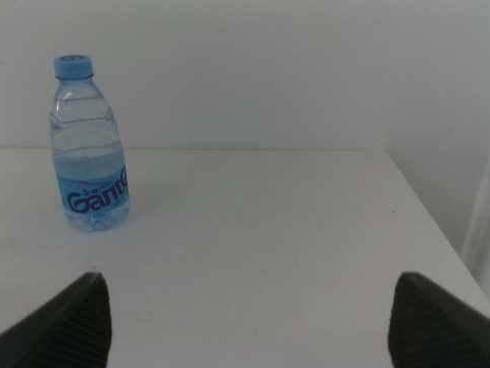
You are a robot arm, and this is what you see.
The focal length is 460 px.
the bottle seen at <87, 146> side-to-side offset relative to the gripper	13.4 cm to the left.
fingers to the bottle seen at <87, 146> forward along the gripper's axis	30.6 cm.
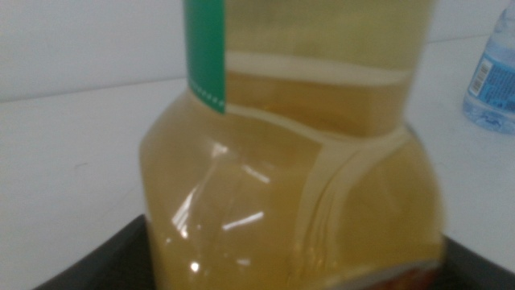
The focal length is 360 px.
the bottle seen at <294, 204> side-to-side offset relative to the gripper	2.1 cm to the right.
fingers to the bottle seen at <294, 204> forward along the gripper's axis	12.2 cm.
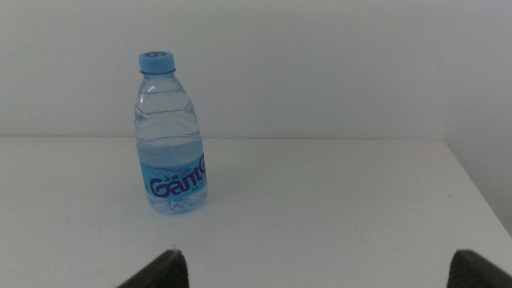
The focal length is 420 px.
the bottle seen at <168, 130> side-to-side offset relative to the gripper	13.3 cm to the left.
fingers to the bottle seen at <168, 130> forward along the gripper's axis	30.5 cm.
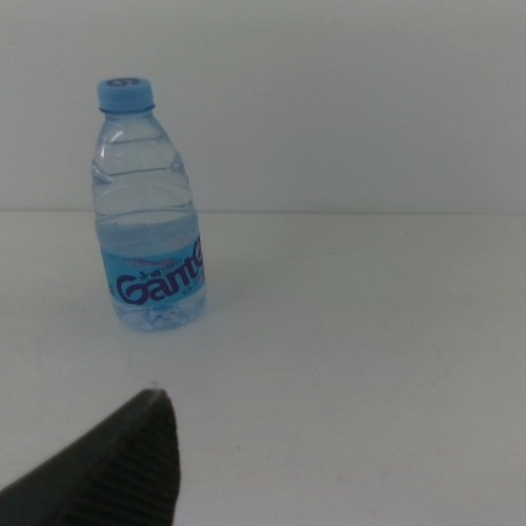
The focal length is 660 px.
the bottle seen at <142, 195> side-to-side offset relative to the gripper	13.4 cm to the left.
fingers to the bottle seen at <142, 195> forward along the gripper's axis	30.5 cm.
